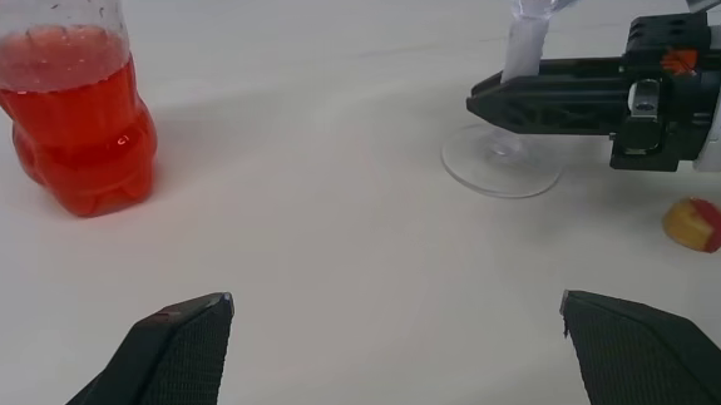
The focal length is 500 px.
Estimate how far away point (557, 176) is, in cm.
28.6
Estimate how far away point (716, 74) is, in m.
0.20
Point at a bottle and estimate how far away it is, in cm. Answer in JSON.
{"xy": [42, 30], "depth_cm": 19.2}
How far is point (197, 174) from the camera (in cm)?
26.3
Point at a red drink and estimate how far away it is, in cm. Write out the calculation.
Location: (62, 80)
Opposite edges: (45, 26), (105, 211)
Span in the image = √((105 - 45)² + (211 - 26)²) = 194 px
Real span ≈ 8.2 cm
Depth = focal length · real span / span in the image = 500 · 8.2 / 194 = 21.1 cm
